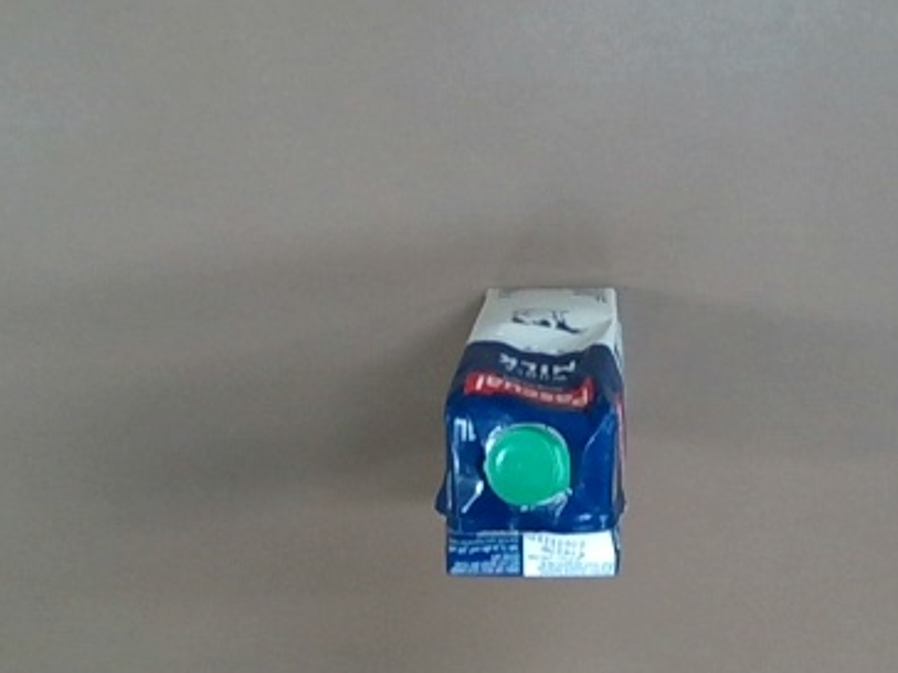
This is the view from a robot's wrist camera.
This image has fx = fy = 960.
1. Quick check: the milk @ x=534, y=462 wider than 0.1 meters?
No.
